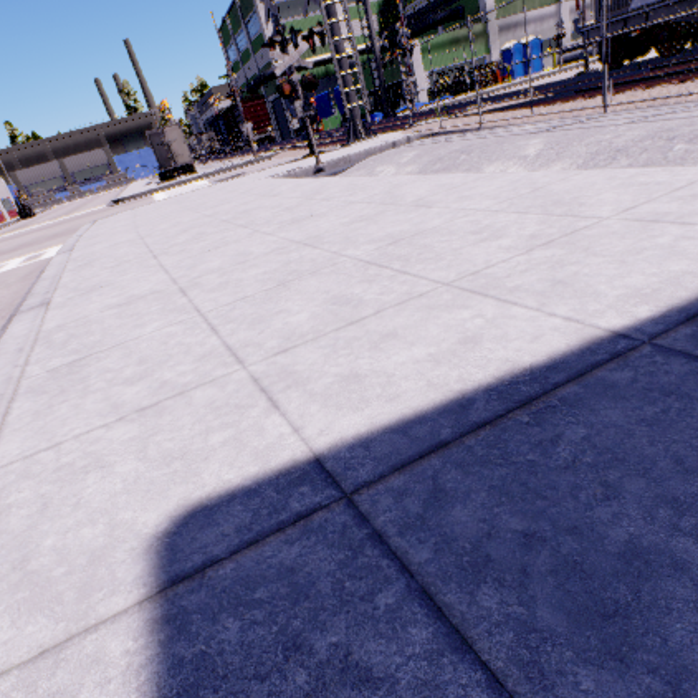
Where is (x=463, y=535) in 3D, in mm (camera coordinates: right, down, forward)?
(294, 476, 1288)

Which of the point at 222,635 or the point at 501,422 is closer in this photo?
the point at 222,635

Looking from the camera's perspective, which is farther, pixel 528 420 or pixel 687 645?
pixel 528 420

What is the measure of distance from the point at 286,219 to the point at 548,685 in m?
6.85

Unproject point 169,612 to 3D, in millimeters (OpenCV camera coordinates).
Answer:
(-463, 684, 1316)

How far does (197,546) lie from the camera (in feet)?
5.03

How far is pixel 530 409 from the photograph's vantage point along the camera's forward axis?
1.72 m

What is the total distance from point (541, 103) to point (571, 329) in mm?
12497

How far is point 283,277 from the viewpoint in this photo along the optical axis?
4350 millimetres

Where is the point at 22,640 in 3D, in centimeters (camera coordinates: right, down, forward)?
(-87, 78, 137)

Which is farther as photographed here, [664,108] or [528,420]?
[664,108]

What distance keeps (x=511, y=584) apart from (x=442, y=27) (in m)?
66.2

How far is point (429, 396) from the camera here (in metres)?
1.98

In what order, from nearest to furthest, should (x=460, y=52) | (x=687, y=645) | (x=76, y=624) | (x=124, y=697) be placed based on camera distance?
(x=687, y=645) < (x=124, y=697) < (x=76, y=624) < (x=460, y=52)

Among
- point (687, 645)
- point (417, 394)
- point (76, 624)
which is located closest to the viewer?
point (687, 645)

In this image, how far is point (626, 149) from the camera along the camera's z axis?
22.1 ft

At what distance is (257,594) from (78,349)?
3236 mm

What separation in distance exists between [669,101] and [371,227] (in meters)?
6.55

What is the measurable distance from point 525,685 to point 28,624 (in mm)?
1322

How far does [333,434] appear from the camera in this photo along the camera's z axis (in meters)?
1.92

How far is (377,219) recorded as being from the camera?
219 inches

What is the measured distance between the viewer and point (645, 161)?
20.4ft

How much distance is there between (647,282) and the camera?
2.41 metres
